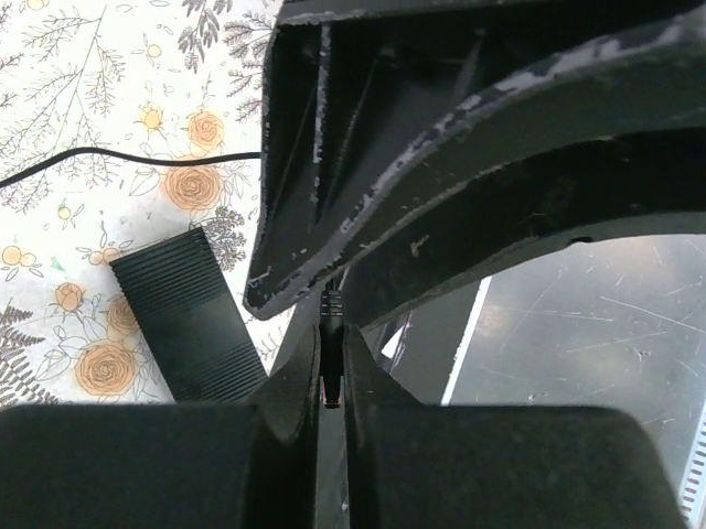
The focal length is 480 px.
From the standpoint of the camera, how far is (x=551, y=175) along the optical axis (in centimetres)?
12.3

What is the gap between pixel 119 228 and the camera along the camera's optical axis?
0.333m

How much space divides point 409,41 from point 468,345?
370 mm

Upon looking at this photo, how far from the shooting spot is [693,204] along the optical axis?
0.104 meters

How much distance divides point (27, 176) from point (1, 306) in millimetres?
89

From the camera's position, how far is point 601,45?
0.062 m

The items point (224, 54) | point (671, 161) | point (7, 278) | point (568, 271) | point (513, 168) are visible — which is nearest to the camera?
point (671, 161)

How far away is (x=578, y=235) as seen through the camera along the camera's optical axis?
0.403 ft

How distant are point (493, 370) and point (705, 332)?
0.296 m

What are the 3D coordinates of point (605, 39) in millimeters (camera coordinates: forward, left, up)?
(62, -33, 29)

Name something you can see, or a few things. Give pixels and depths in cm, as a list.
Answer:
- plug (331, 336): 13.2 cm

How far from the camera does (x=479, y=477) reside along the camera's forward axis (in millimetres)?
32

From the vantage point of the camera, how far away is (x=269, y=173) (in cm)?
13.0

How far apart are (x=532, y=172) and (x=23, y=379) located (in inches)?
13.62

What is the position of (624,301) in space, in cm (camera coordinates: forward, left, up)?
(50.3, -28.7, -3.9)

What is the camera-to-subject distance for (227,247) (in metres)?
0.360

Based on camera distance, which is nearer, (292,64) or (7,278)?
(292,64)

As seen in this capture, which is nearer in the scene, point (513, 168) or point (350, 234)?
point (350, 234)
